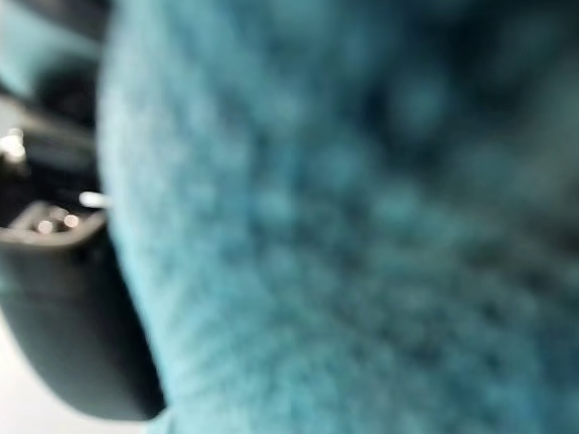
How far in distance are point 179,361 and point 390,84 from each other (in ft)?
0.136

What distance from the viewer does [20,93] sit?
1.81 inches

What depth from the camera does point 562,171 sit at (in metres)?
0.029

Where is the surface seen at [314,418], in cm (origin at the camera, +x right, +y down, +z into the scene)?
(0.4, 3.1, 4.5)

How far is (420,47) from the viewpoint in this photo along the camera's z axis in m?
0.032

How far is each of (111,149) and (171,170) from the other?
11 millimetres

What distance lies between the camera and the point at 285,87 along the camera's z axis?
0.042 meters

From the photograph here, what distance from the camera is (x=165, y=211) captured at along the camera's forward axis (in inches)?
1.43

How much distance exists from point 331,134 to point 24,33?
0.135 ft

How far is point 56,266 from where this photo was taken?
45 millimetres

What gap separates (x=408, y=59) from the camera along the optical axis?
3.2 cm

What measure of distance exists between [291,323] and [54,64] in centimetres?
4.9

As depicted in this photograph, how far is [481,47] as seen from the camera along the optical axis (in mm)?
31

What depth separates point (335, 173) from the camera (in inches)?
1.49

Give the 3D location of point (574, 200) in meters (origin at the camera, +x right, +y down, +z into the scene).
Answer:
(0.026, -0.002, 0.028)

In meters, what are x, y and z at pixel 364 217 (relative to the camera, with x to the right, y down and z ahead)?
(0.009, 0.000, 0.038)

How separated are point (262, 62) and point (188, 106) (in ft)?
0.050

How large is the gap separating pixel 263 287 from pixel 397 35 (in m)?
0.035
